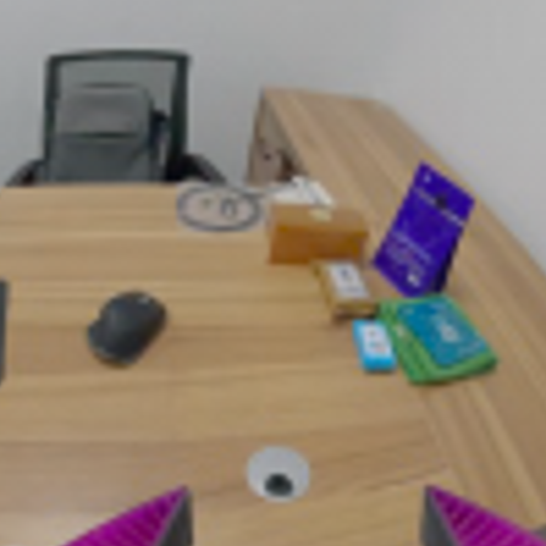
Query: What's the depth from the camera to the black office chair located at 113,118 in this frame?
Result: 1189mm
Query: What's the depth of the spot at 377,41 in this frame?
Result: 1798mm
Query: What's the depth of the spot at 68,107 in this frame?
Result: 1138mm
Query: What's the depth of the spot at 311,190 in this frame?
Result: 981mm
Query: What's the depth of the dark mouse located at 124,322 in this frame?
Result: 558mm
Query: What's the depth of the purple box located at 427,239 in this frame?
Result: 725mm
